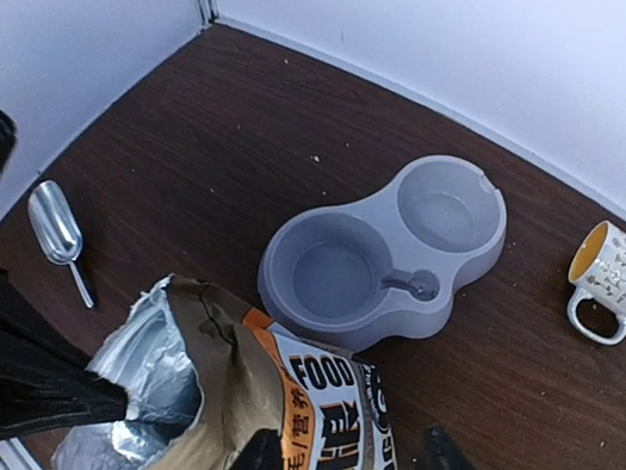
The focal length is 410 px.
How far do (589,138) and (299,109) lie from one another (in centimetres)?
42.0

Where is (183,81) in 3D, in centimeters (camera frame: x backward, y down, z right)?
(-61.4, -25.0, -21.7)

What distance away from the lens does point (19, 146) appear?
1.709ft

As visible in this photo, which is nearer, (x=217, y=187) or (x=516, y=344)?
(x=516, y=344)

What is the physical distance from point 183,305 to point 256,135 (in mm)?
436

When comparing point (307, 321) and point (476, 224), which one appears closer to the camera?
point (307, 321)

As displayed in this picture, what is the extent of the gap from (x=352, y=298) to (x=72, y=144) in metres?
0.498

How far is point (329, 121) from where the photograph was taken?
0.559m

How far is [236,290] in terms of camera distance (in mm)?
447

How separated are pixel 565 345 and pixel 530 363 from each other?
0.181ft

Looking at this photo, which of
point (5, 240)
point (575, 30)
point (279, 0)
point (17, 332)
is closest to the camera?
point (17, 332)

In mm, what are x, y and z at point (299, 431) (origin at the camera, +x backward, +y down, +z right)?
(-161, 84, -7)

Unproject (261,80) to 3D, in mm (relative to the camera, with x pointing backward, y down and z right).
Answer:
(-604, -242, -83)

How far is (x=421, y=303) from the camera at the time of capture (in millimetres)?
382

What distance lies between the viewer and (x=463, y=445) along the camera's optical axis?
35.9 cm

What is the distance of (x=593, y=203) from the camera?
1.597 feet

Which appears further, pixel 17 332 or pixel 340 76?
pixel 340 76

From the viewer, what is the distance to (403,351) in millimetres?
410

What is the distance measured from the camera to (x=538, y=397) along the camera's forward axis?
374 mm

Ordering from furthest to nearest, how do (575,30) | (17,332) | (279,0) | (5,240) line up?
(279,0), (5,240), (575,30), (17,332)

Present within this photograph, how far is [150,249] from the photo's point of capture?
0.474m

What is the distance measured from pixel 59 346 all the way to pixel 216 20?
2.465ft

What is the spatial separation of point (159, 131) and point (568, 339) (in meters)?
0.620
